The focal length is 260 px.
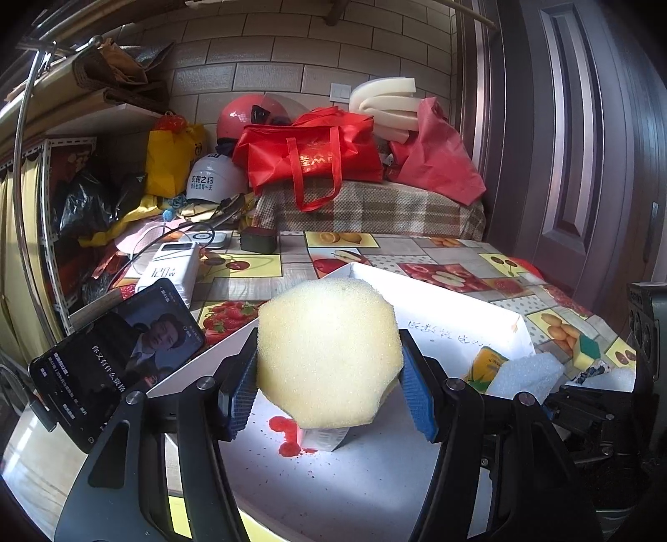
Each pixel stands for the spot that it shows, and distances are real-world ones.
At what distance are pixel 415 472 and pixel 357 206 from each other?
0.66 m

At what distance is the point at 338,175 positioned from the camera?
609mm

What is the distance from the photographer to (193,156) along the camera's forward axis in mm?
678

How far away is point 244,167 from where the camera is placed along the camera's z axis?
2.293ft

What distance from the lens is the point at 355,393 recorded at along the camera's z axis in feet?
0.29

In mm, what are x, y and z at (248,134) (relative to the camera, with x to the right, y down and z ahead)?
(-221, -375, 598)

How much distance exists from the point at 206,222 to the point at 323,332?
0.66 meters

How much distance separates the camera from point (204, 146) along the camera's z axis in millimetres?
741

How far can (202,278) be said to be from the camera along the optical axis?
1.143 feet

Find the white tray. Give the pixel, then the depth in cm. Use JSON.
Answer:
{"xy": [437, 300], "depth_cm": 30.7}

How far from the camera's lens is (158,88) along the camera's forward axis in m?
0.61

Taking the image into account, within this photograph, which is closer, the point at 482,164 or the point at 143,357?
the point at 143,357

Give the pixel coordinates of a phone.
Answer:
(111, 359)

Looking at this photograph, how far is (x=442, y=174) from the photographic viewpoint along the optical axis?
67.0cm

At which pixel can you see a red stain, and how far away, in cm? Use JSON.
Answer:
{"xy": [287, 433], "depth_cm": 15.1}

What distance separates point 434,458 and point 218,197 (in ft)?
2.58

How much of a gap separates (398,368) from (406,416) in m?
0.11

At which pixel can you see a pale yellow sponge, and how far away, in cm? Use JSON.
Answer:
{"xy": [329, 354], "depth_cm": 9.5}

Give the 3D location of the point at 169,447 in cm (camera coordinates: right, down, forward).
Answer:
(-10.9, 11.8, 11.9)

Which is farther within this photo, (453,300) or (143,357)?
(453,300)

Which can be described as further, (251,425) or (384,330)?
(251,425)

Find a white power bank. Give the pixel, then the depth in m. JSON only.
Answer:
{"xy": [172, 266], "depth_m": 0.285}
